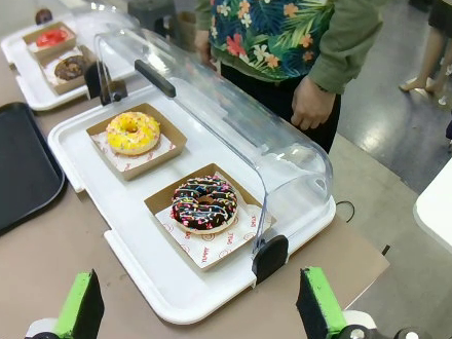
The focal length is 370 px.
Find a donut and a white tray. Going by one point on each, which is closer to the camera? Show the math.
Donut: at (203, 209), depth ~ 50.7 cm
White tray: at (183, 292), depth ~ 45.2 cm
Compare the depths: 45.2 < 50.7
Closer to the camera: white tray
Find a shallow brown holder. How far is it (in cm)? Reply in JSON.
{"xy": [174, 135], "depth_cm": 63.3}
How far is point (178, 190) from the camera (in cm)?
52.8
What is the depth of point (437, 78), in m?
2.161
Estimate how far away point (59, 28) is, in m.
0.982
